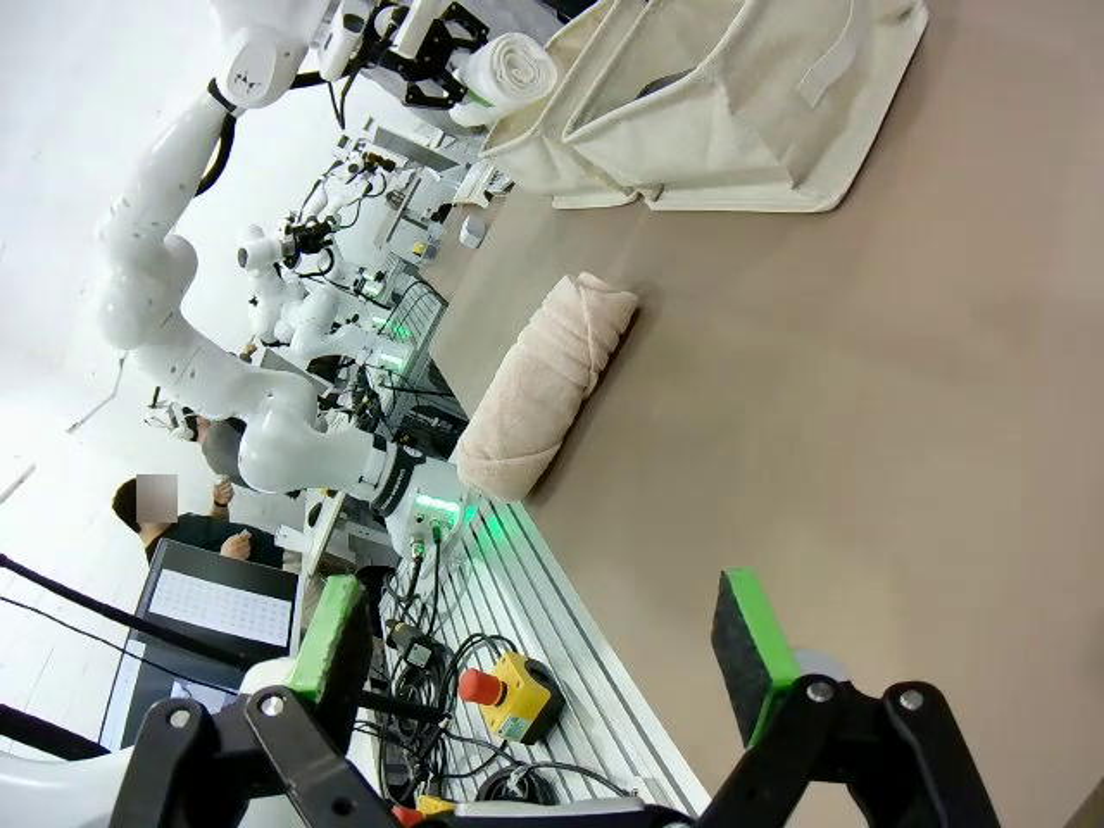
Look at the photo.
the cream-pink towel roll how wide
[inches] 3.1 in
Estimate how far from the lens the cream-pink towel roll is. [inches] 21.0 in
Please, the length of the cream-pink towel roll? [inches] 8.4 in
